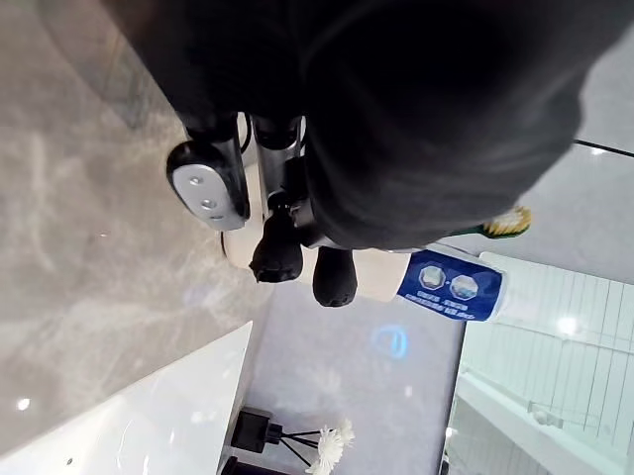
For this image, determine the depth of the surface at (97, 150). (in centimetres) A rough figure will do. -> 9 cm
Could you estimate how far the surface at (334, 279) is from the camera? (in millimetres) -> 119 mm
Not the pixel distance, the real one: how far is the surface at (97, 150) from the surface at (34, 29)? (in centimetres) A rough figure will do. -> 3 cm
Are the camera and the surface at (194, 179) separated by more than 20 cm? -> nope
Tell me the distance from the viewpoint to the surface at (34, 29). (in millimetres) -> 61 mm
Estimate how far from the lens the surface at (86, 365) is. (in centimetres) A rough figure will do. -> 11 cm
